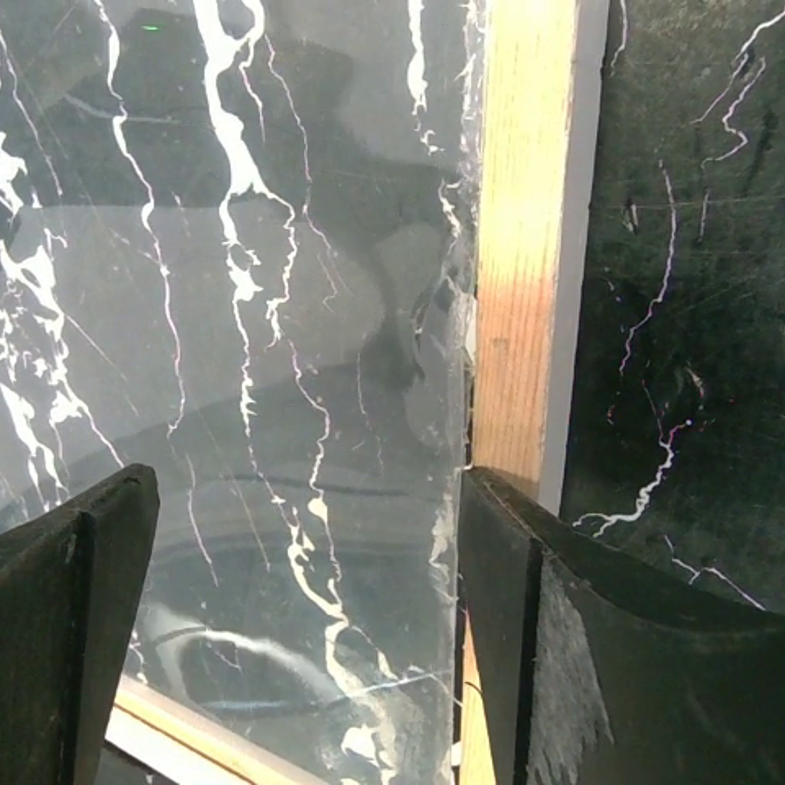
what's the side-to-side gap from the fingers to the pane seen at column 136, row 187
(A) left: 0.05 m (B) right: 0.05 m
A
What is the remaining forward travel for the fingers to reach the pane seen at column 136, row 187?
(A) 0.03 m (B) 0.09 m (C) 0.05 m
B
